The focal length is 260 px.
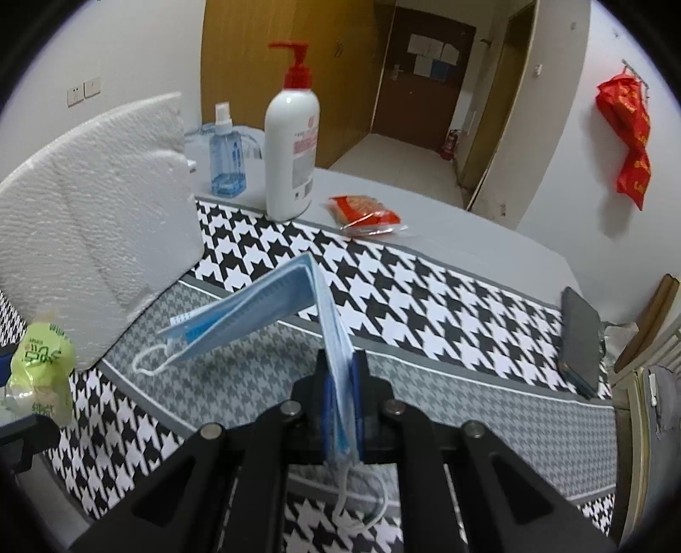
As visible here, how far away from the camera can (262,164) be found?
390mm

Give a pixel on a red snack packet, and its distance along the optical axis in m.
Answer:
(363,213), 0.272 m

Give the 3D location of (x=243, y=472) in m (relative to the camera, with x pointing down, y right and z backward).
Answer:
(0.046, -0.024, -0.050)

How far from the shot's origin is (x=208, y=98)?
1071mm

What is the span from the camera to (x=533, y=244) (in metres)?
0.349

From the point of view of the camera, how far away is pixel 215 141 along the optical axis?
0.853 ft

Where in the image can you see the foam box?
(93, 221)

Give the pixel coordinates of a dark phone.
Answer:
[580, 340]

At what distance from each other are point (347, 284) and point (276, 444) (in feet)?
0.591

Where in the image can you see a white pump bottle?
[291,149]

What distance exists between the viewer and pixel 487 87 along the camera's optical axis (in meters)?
1.707

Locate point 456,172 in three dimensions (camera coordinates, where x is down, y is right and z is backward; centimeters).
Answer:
(-135.3, 133.2, -257.1)

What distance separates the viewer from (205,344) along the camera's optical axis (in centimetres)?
11.3

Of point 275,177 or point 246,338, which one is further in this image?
point 275,177

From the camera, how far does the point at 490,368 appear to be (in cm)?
19.2

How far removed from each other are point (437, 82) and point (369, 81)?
3.274 feet

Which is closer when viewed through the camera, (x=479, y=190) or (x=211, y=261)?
(x=211, y=261)

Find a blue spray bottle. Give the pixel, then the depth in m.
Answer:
(225, 158), 0.278 m

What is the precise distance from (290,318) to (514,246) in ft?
1.112

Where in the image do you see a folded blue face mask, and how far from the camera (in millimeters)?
(264,311), 129 millimeters

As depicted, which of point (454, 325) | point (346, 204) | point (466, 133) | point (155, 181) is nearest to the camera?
point (155, 181)

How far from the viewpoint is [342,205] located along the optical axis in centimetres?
28.9

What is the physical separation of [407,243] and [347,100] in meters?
2.285
